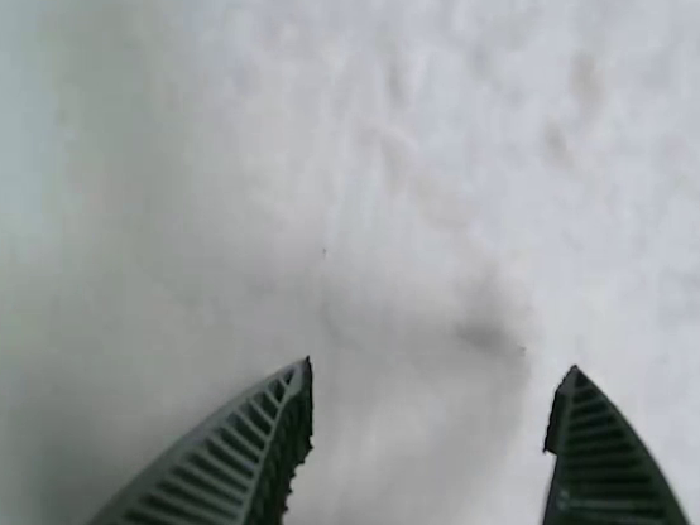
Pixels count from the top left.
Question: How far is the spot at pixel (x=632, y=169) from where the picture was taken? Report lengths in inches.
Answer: 5.0 inches

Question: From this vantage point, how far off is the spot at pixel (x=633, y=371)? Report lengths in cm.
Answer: 12.7 centimetres

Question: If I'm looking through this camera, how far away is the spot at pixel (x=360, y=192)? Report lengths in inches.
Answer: 5.5 inches

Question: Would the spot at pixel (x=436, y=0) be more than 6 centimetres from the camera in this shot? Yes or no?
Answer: Yes

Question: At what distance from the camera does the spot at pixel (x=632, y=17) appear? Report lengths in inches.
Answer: 5.0 inches

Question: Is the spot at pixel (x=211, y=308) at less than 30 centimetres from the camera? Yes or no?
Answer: Yes

